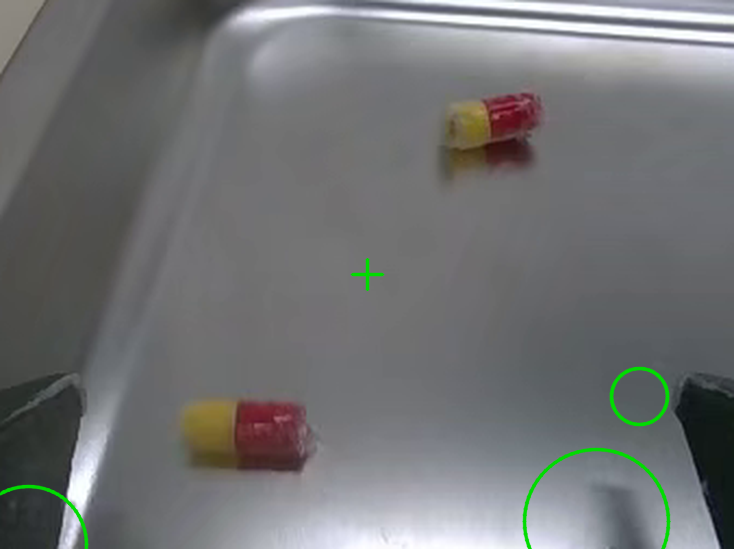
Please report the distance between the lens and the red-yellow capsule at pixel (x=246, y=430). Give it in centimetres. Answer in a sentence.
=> The depth of the red-yellow capsule at pixel (x=246, y=430) is 12 cm.
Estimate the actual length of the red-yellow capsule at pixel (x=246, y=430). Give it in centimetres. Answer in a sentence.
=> The estimate for the length of the red-yellow capsule at pixel (x=246, y=430) is 2 cm.
